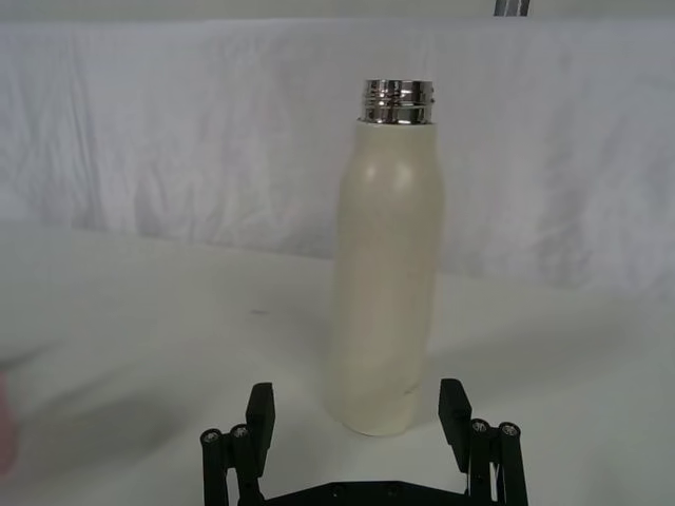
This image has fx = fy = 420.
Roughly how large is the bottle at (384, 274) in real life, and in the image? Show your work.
Real span ≈ 23.0 cm
Edges: (369, 434), (403, 80)
Span in the image = √((403 − 369)² + (434 − 80)²) = 356 px
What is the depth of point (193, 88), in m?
0.61
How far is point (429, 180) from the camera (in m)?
0.23
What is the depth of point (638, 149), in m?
0.50
